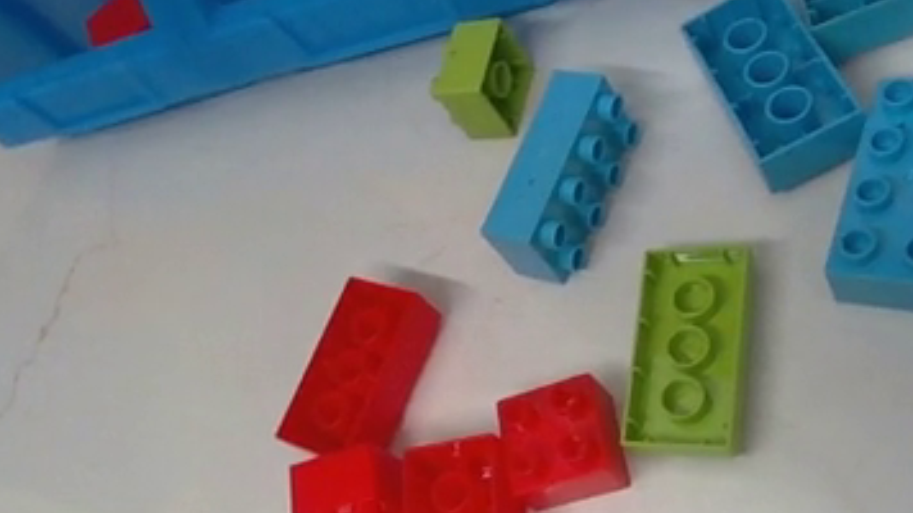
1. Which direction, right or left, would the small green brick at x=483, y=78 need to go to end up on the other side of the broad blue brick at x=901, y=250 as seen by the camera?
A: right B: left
A
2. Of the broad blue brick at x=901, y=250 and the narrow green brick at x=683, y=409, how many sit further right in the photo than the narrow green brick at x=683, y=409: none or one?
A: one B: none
A
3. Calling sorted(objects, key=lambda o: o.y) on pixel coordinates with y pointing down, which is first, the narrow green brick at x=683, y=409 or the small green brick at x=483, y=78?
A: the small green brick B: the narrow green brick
A
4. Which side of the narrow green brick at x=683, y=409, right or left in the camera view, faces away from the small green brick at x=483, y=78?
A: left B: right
B
